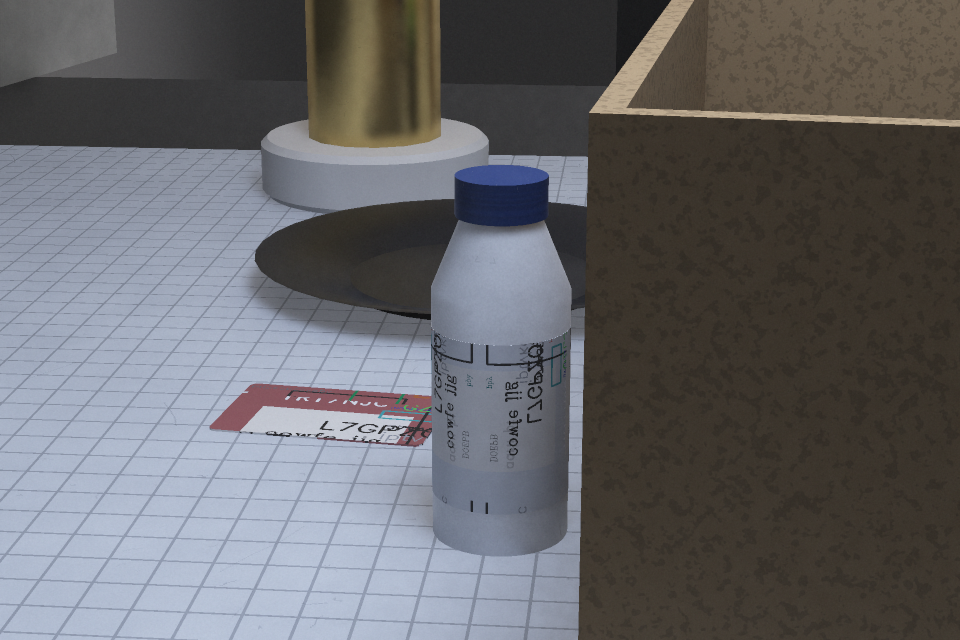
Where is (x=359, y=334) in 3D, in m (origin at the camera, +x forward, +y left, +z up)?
(0.784, 0.055, -0.007)

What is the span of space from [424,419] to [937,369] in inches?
12.35

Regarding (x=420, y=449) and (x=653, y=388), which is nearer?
(x=653, y=388)

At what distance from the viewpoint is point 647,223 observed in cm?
39.5

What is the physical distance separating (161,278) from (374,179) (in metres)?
0.164

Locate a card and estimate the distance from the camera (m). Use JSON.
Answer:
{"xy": [329, 415], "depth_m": 0.682}

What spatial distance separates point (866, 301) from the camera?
39.0cm

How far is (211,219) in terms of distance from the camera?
0.987 metres

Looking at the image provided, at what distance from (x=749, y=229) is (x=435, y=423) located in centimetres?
19.5

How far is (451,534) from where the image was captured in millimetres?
565

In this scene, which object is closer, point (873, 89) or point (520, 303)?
point (520, 303)

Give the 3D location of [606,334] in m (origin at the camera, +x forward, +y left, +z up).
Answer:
(0.405, -0.030, -0.003)

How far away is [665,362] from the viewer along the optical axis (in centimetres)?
40.4

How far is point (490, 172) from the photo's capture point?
21.59 inches

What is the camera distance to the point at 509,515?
556 millimetres

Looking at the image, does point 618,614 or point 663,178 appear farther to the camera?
point 618,614

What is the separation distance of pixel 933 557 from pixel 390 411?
1.035ft

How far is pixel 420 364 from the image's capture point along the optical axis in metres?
0.744
